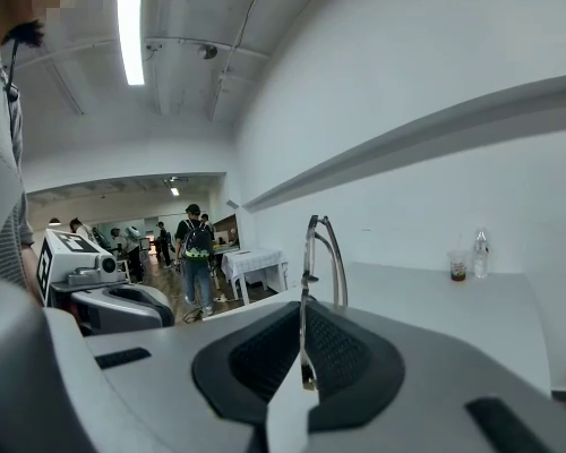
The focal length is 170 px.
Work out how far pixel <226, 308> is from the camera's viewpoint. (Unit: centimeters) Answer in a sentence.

The distance from the camera to pixel <226, 308> is 226.8 centimeters.

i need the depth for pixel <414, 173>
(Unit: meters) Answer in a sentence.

Measured from the camera, pixel <414, 173> is 0.689 meters away.

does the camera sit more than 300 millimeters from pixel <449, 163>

yep

